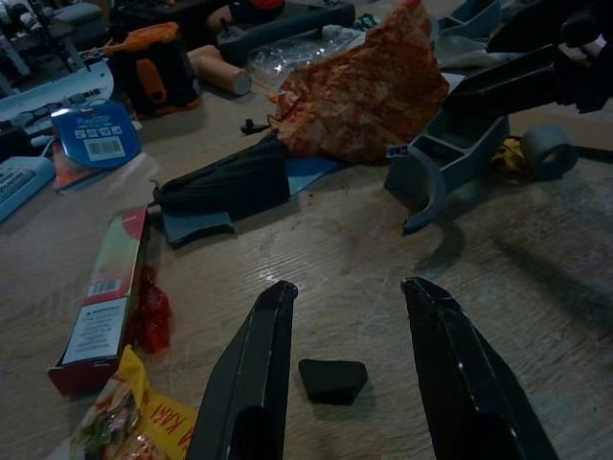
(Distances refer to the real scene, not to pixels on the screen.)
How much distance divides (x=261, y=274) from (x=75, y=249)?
166mm

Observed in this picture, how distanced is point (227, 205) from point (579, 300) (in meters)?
0.226

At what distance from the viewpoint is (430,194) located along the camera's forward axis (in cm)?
24.9

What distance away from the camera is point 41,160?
394 millimetres

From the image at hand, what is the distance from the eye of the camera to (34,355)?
0.243 metres

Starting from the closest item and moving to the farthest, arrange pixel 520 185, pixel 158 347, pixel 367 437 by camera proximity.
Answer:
1. pixel 367 437
2. pixel 158 347
3. pixel 520 185

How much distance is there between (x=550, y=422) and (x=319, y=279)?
0.134m

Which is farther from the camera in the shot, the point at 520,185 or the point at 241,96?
the point at 241,96

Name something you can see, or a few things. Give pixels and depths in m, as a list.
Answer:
- red-and-green carton [101, 306]: 0.223 m

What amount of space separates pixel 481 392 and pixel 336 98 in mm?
271

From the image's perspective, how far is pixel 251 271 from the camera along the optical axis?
260 millimetres

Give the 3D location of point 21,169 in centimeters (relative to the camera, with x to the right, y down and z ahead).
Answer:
(-28.6, -6.2, 38.7)

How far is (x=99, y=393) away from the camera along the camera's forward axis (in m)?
0.215

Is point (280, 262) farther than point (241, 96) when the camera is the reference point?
No

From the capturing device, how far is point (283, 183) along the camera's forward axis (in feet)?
0.977

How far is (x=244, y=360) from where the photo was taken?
0.247 ft

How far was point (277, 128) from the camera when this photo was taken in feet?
1.021

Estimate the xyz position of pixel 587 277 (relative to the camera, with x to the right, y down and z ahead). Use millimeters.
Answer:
(151, 25, 213)
